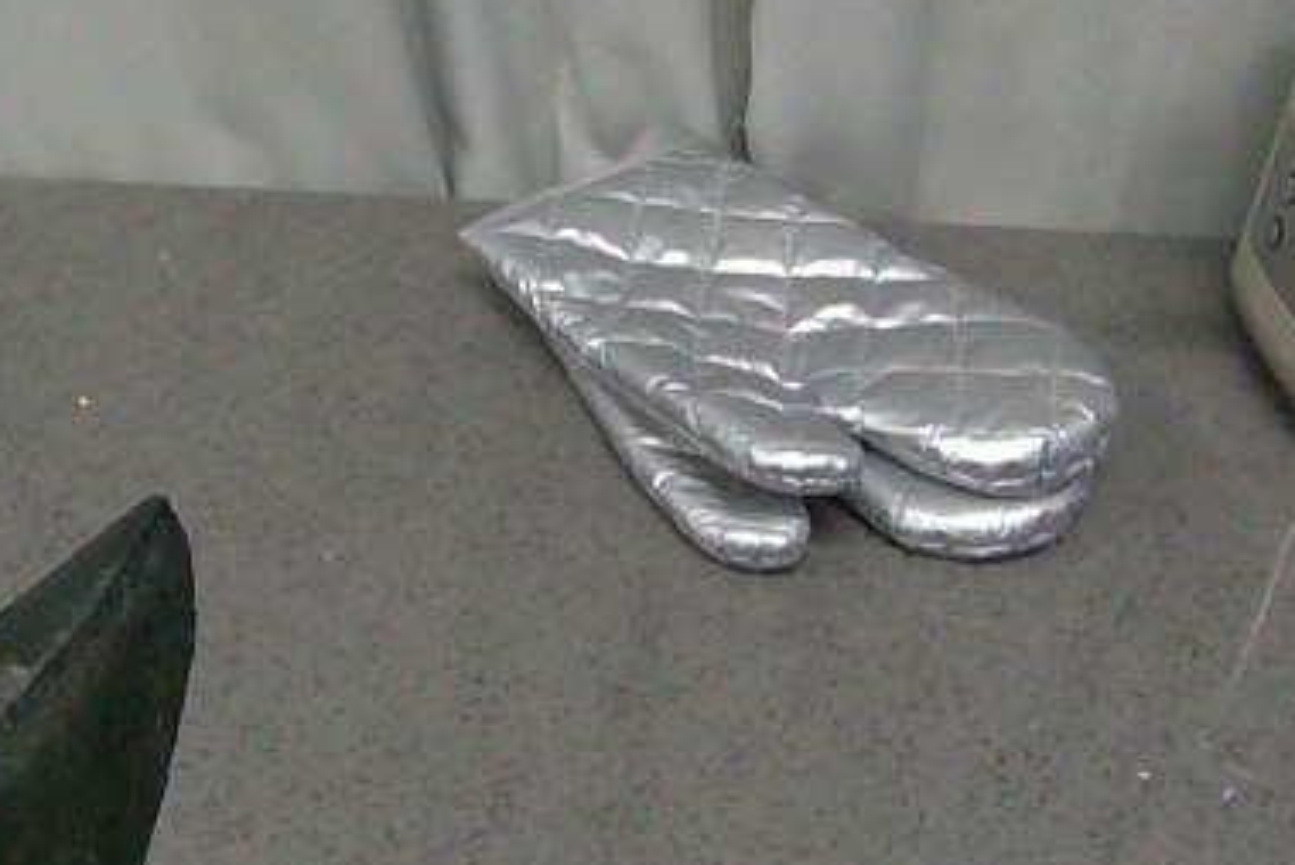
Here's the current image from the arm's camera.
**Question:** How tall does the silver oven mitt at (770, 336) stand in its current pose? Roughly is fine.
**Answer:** 5cm

